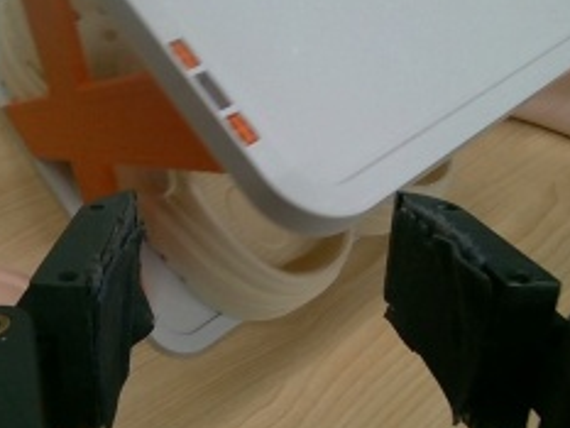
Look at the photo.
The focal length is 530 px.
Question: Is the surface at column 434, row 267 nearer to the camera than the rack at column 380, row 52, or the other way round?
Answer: The surface at column 434, row 267 is closer to the camera.

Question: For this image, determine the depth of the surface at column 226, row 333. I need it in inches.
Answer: 11.3 inches from the camera.

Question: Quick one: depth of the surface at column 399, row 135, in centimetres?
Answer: Depth: 16.2 centimetres.

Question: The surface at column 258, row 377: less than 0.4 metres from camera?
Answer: yes

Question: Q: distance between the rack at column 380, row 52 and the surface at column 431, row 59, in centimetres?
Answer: Approximately 1.9 centimetres.

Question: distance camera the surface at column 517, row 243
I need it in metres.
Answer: That's 0.407 metres.

